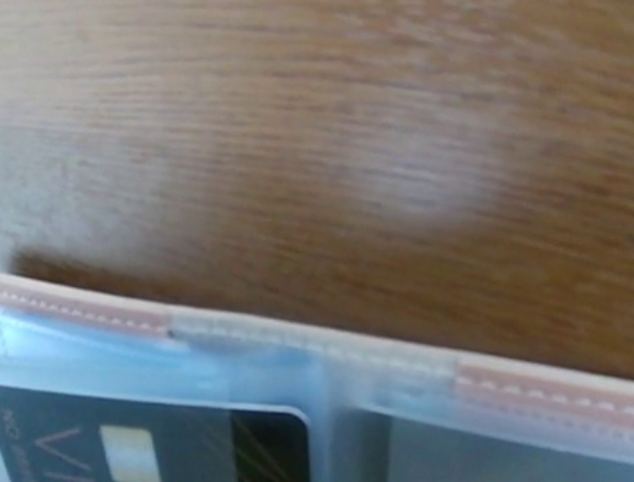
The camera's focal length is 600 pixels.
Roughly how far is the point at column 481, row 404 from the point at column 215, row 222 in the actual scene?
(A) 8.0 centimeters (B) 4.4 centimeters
B

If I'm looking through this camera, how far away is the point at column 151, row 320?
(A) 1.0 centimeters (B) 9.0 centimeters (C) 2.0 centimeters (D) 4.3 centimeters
B

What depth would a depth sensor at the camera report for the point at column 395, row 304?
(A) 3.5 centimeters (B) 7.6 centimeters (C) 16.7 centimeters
B

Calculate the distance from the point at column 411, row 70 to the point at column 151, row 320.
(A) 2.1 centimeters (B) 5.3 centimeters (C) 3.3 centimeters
B

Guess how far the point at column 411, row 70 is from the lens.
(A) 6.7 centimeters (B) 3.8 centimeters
A

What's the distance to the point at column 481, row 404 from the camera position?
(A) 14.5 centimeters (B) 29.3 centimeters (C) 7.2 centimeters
C

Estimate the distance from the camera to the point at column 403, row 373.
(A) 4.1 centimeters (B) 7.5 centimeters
B

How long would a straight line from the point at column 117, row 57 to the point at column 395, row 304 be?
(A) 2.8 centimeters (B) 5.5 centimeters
B

